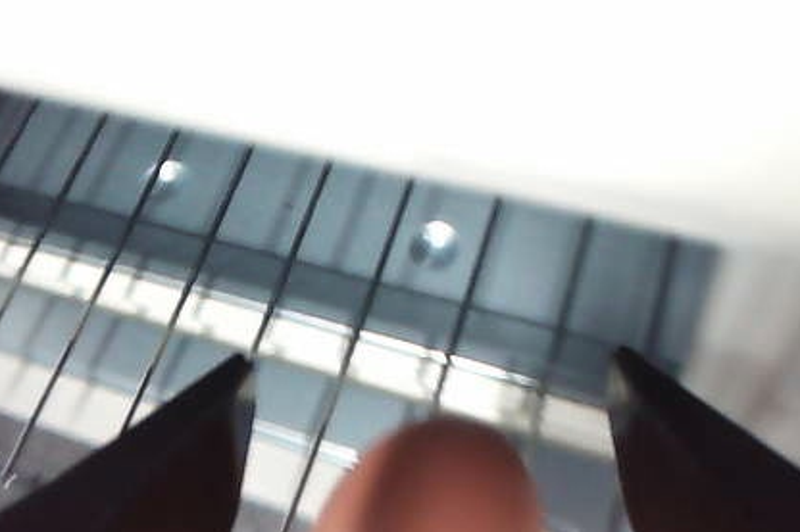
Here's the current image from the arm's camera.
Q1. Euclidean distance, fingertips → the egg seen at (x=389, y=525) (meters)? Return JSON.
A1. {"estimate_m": 0.023}

